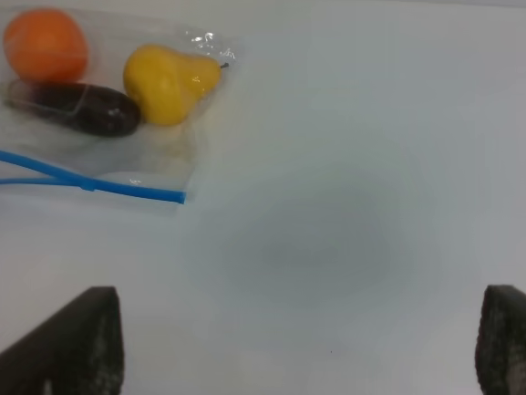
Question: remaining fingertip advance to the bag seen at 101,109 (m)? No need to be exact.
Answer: It's 0.41 m.

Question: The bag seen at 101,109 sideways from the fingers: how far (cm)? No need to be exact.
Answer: Roughly 16 cm left for the bag seen at 101,109.

